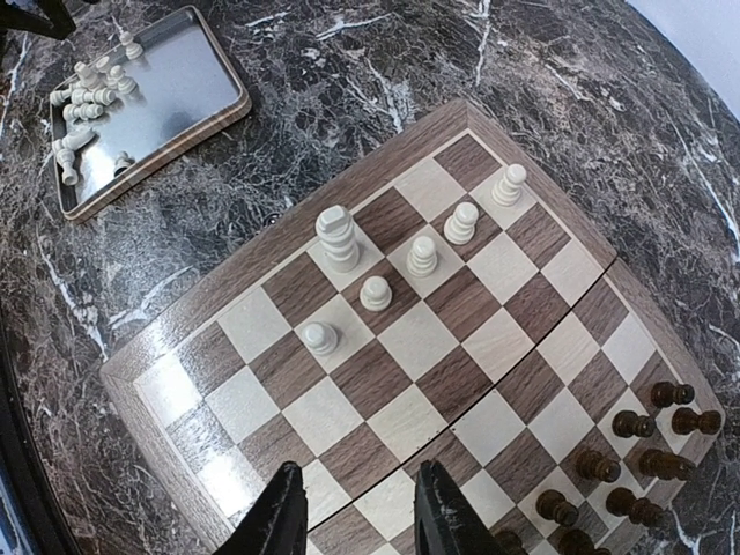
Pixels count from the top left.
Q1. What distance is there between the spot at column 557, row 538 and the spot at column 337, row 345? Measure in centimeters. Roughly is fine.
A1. 16 cm

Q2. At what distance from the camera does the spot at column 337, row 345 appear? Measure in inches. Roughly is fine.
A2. 8 in

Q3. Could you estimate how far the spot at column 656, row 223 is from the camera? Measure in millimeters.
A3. 235 mm

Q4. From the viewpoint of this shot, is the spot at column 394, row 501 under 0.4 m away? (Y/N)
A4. Y

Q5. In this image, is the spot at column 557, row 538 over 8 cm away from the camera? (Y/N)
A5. Y

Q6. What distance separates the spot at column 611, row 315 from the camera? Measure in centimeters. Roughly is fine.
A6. 19 cm

